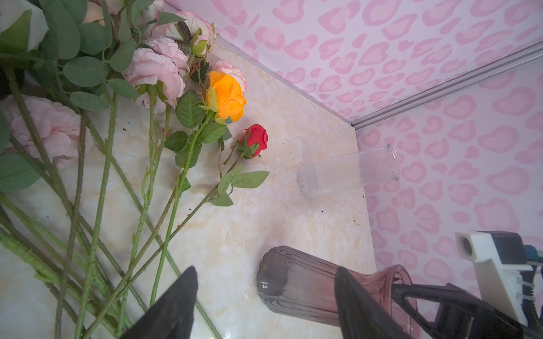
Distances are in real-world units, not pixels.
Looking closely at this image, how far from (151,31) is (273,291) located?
0.411 meters

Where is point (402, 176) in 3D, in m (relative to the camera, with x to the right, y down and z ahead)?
(0.501, 0.026, 0.691)

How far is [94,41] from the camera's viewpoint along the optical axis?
21.4cm

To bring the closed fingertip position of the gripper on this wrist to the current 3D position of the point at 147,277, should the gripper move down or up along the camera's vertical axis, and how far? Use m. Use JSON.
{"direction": "down", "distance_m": 0.079}

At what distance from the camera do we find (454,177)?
588 mm

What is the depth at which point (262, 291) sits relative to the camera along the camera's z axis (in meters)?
0.326

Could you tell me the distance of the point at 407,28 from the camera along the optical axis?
1.424 ft

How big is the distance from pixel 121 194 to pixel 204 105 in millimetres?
157

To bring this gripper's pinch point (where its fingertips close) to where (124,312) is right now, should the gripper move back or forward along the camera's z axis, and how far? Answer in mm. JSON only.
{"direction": "forward", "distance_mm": 113}

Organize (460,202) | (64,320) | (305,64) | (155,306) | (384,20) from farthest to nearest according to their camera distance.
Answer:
1. (460,202)
2. (305,64)
3. (384,20)
4. (64,320)
5. (155,306)

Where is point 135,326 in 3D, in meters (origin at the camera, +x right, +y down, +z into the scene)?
(-0.041, 0.047, 0.061)

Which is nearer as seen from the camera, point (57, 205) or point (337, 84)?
point (57, 205)

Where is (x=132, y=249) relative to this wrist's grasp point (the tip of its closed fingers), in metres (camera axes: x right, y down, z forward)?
(-0.155, 0.038, 0.131)

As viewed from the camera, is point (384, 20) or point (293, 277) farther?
point (384, 20)

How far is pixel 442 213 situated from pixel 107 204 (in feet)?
2.769

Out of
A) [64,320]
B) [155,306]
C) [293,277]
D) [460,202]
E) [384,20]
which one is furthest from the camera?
[460,202]

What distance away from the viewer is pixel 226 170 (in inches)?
13.81

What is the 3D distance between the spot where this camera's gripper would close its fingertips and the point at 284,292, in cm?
24.3

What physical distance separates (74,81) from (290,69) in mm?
461

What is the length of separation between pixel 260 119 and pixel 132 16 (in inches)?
10.49

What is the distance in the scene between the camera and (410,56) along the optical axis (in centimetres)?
50.9

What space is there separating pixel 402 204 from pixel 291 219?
1.639ft

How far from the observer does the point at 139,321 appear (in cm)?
6.4

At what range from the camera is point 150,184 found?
24.6 cm

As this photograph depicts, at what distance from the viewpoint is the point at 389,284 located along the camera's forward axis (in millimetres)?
200

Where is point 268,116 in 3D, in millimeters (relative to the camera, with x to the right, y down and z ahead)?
(10, -119, 457)

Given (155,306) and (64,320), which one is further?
(64,320)
